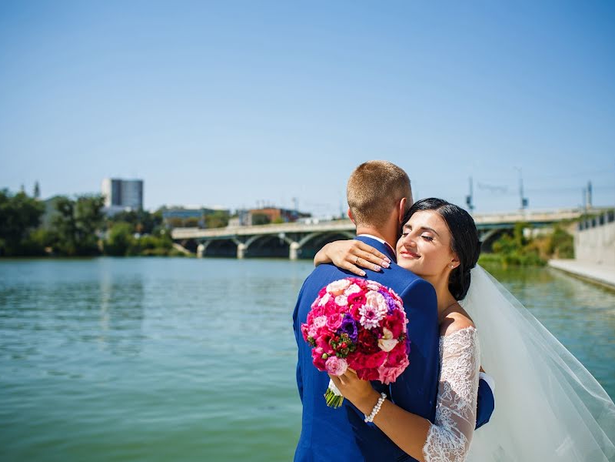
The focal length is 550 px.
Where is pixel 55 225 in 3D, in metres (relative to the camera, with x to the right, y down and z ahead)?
(-34.60, -0.68, 76.39)

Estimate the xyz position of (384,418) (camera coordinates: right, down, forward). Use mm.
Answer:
(218, 528, 1556)

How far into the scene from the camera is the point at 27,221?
71780 millimetres

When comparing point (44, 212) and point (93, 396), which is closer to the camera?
point (93, 396)

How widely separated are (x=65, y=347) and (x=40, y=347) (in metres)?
0.45

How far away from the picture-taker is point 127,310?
15526 millimetres

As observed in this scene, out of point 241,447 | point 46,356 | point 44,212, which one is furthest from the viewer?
point 44,212

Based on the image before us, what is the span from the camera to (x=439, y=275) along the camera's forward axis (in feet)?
6.32

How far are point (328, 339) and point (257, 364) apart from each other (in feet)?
23.4

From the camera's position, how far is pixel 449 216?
191 centimetres

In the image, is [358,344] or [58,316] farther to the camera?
[58,316]

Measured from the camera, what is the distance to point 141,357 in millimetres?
8902

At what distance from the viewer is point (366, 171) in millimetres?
1903

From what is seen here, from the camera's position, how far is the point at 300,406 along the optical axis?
6.34 metres

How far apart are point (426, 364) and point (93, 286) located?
24.8 meters

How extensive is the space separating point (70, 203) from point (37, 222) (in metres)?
5.45

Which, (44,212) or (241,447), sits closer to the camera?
(241,447)

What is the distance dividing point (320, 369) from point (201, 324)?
38.0 ft

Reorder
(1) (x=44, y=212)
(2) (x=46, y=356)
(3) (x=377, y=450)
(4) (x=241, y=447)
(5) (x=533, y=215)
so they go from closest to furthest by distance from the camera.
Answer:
1. (3) (x=377, y=450)
2. (4) (x=241, y=447)
3. (2) (x=46, y=356)
4. (5) (x=533, y=215)
5. (1) (x=44, y=212)

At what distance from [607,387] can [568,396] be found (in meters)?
4.83

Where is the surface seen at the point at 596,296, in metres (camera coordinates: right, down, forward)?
(8.61, 1.96, 16.31)

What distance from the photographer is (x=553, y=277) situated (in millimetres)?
25730

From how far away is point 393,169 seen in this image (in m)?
1.91
